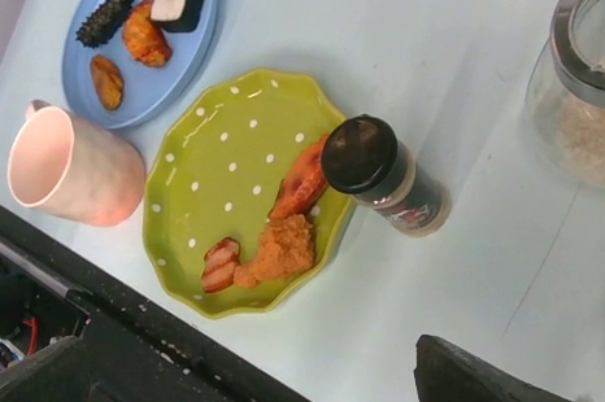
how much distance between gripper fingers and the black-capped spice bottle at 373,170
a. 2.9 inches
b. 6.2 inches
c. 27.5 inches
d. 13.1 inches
b
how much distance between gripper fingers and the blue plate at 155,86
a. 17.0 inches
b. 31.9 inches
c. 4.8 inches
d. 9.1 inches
a
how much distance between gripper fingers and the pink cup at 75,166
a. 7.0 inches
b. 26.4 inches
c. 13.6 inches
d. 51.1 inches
c
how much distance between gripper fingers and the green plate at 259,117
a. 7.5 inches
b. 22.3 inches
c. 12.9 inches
c
